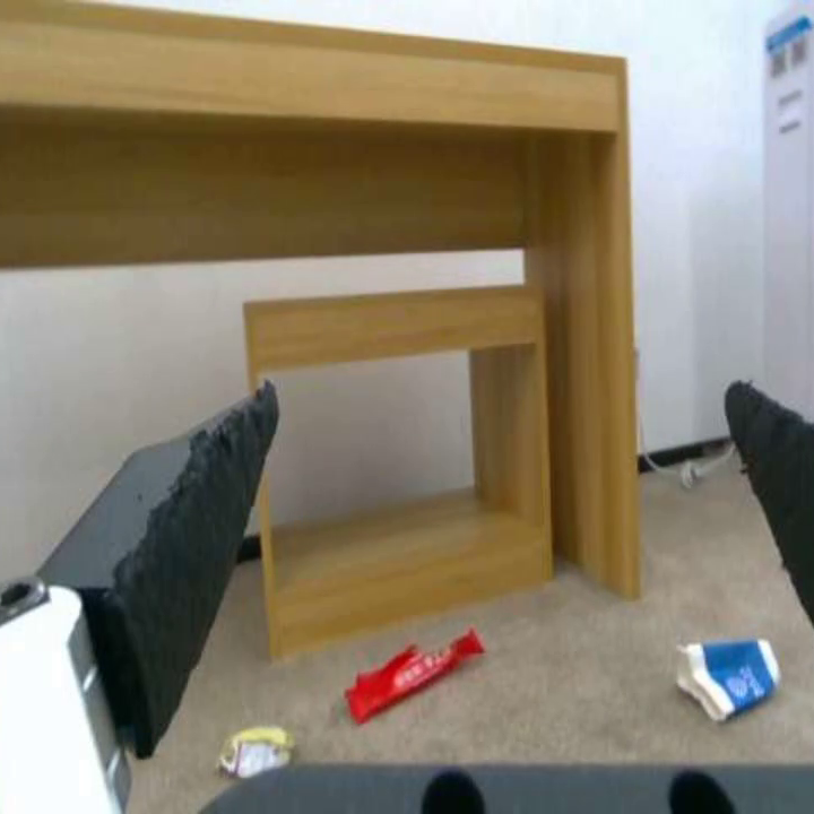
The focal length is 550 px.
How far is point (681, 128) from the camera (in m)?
1.84
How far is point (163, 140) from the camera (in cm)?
103.6
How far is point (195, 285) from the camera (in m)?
1.33
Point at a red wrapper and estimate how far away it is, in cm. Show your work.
Pixel: (412, 670)
Endpoints: (349, 704), (475, 632)
Size in pixels = √((475 - 349)² + (704 - 632)²) = 145 px
Physical size ≈ 21.7 cm
Distance = focal length · physical size / size in pixels = 550 · 21.7 / 145 = 82.3 cm
